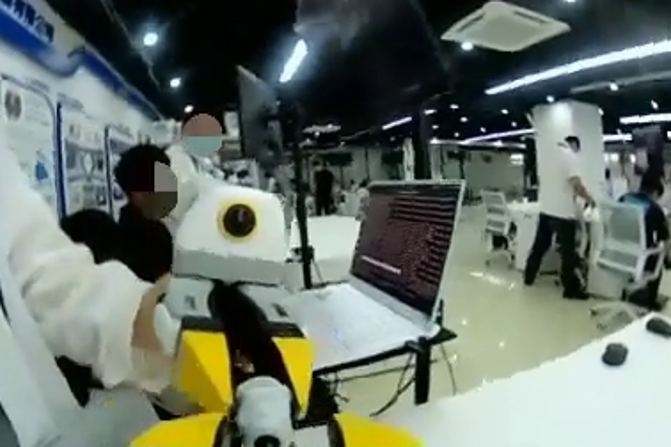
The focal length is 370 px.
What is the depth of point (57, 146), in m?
2.250
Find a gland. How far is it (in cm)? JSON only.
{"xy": [261, 410], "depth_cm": 12.4}
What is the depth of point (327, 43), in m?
0.678
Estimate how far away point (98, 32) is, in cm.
283.4
